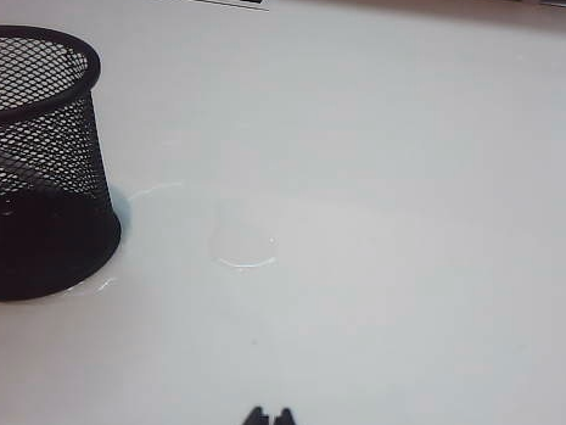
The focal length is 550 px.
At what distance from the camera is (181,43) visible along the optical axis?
523 millimetres

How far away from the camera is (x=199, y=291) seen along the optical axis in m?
0.281

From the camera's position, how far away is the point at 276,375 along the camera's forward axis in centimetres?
24.4

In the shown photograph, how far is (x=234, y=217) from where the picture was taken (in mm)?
328

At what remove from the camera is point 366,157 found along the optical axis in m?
0.387

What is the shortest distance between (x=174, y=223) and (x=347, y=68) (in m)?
0.258

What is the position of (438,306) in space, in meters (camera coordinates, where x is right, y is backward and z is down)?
(0.080, -0.280, 0.048)

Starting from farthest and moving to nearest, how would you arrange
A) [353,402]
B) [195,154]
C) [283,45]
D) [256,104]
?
[283,45], [256,104], [195,154], [353,402]

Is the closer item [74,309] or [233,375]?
[233,375]

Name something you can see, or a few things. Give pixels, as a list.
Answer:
- mesh holder [15,158]

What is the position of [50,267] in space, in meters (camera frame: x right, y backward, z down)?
(-0.110, -0.274, 0.026)

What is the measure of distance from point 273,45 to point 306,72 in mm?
62

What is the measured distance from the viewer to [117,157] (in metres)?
0.370

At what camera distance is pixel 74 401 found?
23.2 cm

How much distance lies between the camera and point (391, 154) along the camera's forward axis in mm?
393

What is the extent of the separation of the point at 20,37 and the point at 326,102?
0.775ft

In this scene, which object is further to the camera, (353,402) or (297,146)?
(297,146)

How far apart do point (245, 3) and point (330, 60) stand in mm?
162
